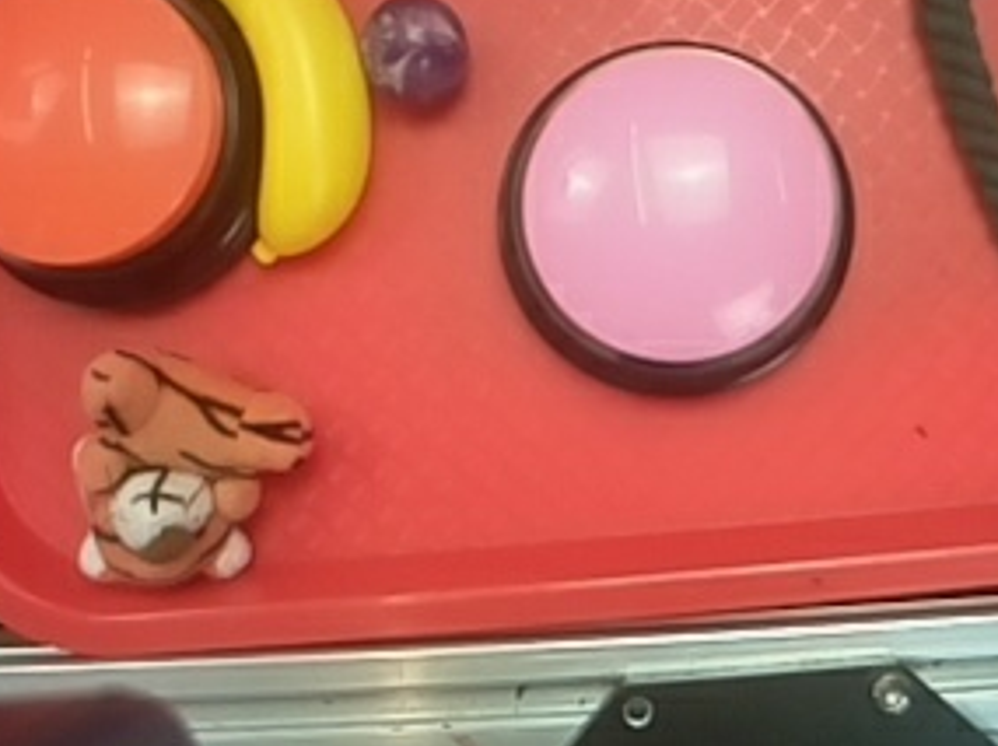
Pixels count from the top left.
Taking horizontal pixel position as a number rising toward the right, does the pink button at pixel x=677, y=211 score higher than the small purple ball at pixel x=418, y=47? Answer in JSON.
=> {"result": "yes"}
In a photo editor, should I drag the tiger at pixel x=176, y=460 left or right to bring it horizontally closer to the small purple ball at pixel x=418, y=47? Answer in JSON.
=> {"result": "right"}
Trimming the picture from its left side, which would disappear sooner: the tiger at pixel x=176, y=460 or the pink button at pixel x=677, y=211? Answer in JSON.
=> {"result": "the tiger"}
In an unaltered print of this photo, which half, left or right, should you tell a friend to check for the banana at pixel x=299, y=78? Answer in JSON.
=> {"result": "left"}
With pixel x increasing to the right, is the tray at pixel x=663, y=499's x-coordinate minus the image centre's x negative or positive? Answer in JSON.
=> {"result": "positive"}
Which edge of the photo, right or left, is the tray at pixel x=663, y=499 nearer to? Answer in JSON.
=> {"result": "right"}
